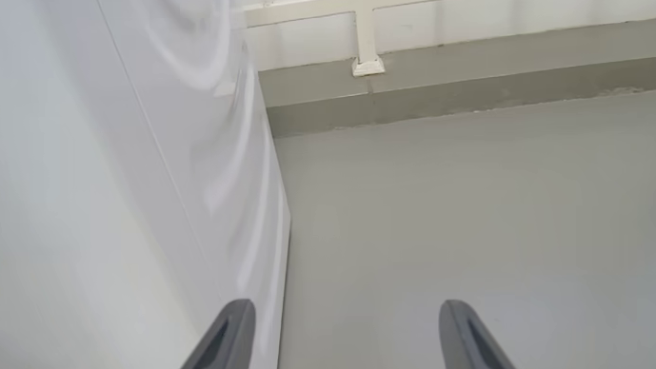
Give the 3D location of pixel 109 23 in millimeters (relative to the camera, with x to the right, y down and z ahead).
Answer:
(-111, -81, 246)

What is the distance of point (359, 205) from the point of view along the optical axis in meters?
0.756

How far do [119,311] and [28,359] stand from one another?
9.6 cm

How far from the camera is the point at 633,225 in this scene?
0.625 metres

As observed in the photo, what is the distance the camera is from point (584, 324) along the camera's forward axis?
504 millimetres

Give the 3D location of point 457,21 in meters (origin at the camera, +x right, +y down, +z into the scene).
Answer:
(0.286, -0.356, 1.065)

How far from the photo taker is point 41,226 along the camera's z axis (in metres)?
0.255

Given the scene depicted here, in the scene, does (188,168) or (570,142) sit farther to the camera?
(570,142)

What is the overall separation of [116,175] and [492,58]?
3.059 feet

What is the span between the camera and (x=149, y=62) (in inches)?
11.28

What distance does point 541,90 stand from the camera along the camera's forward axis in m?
0.941

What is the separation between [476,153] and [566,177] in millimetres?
155

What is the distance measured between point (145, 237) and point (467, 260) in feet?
1.528

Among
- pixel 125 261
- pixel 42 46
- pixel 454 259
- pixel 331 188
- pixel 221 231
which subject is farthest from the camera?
pixel 331 188

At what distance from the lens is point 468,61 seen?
1012mm

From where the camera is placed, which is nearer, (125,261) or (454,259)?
(125,261)

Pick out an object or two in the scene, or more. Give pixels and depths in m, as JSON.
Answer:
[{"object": "washing machine", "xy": [104, 135], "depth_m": 0.229}]

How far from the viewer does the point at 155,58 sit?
296 millimetres
